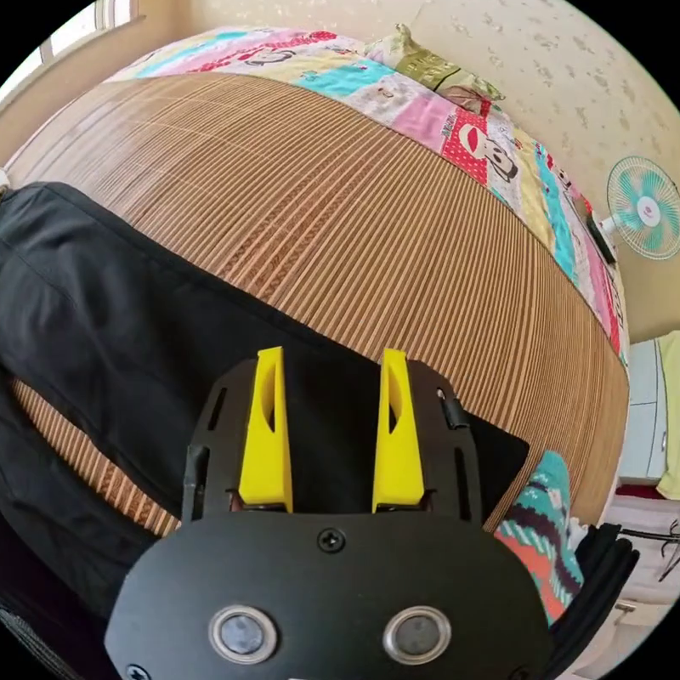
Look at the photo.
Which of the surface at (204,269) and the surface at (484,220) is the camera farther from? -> I think the surface at (484,220).
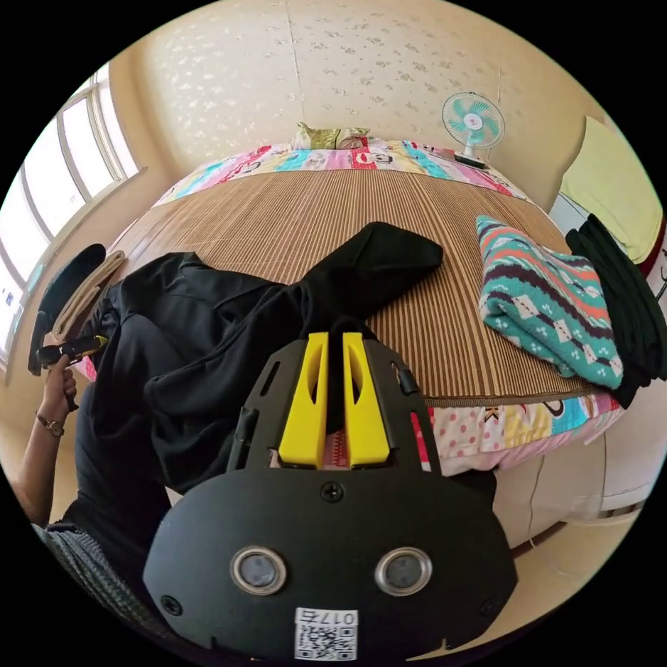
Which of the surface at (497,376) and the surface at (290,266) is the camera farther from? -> I think the surface at (290,266).
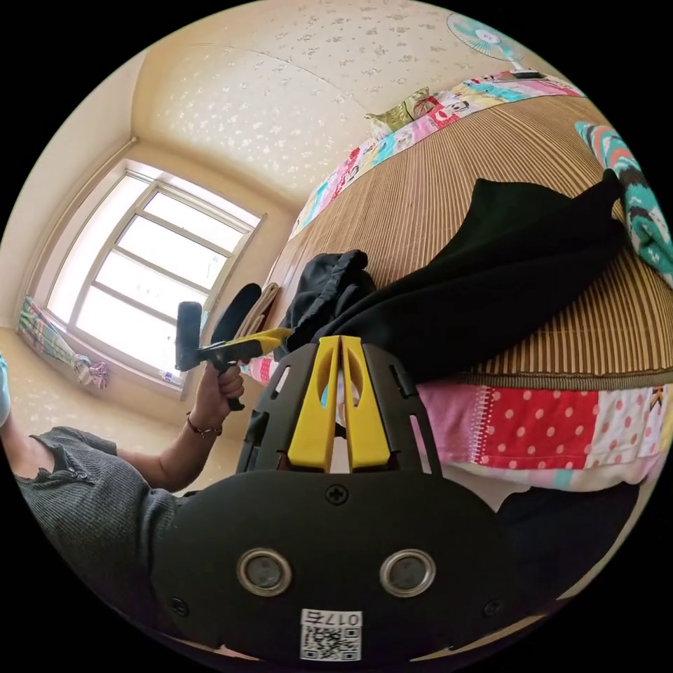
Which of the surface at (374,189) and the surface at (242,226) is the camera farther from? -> I think the surface at (242,226).
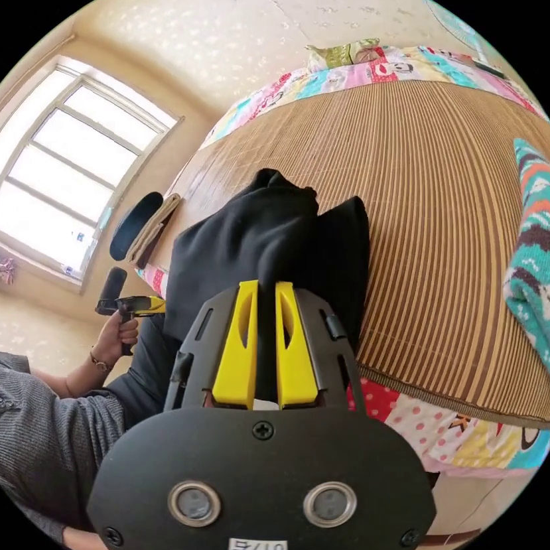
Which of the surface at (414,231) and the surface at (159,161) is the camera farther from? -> I think the surface at (159,161).
